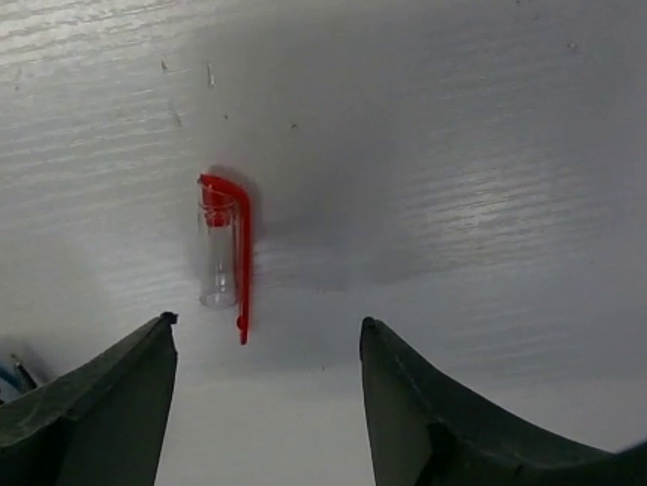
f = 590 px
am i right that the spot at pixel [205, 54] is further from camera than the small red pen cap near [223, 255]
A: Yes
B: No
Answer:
B
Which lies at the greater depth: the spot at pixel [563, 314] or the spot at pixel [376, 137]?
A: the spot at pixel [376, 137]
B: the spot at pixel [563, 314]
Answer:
B
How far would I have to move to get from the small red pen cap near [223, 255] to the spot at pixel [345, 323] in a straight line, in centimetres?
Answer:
4 centimetres
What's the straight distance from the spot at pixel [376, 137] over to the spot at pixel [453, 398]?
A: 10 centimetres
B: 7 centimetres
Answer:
B
